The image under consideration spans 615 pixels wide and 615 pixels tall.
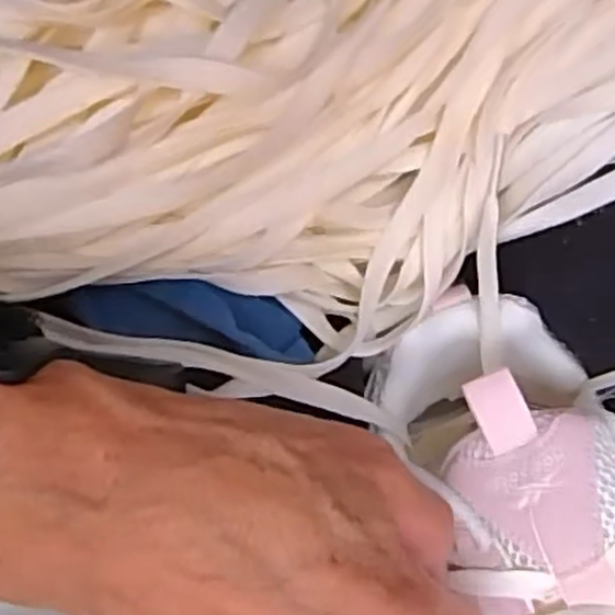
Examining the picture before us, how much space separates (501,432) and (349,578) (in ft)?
0.27

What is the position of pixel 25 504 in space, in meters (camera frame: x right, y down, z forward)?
(-0.054, 0.039, 0.170)

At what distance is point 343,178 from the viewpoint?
0.854ft

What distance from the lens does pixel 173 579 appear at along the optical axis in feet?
0.58

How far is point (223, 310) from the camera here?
0.26 meters

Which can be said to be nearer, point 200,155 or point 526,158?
point 200,155

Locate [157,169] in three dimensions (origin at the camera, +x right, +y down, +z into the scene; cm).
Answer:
(-3.9, -3.6, 24.4)

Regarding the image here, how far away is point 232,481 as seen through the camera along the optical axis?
181 mm

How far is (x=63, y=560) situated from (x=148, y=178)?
0.361 ft

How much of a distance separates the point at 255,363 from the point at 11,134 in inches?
3.47

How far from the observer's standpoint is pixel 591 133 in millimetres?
259

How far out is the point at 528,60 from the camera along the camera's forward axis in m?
0.26

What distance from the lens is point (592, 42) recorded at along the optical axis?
0.834ft

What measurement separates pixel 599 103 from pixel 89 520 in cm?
18.9

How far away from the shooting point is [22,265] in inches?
10.00

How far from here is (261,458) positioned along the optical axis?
18.5 cm

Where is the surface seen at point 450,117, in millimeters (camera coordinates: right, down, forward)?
(45, -58, 267)

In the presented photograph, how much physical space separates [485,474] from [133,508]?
113 millimetres

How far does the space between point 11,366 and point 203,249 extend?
3.39 inches
